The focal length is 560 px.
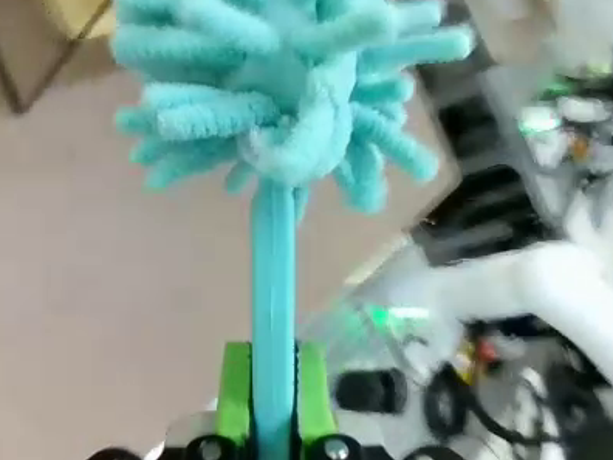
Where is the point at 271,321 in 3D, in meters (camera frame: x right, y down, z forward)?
(-0.008, 0.021, 0.124)

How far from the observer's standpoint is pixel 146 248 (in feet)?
2.01

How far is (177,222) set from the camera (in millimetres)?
650

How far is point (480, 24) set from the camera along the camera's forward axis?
1.83m

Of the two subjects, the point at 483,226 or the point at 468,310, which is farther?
the point at 483,226

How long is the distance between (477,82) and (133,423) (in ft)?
6.03

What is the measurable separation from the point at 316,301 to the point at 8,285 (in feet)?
1.39

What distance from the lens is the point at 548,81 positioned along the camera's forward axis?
2.50 meters

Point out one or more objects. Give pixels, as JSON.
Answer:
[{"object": "soft teal duster", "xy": [271, 25]}]

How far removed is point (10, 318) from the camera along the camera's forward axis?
48.3 cm

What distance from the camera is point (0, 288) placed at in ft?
1.59

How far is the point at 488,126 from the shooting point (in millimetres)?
2639

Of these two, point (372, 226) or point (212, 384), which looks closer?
point (212, 384)

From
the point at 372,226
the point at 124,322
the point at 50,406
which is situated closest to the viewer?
the point at 50,406

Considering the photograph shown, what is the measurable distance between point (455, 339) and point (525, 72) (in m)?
1.61

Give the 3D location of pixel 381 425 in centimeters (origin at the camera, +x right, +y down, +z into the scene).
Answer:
(15.2, 38.0, 104.7)

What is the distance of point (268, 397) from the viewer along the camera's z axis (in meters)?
0.12

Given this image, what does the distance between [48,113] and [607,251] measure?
7.980 feet
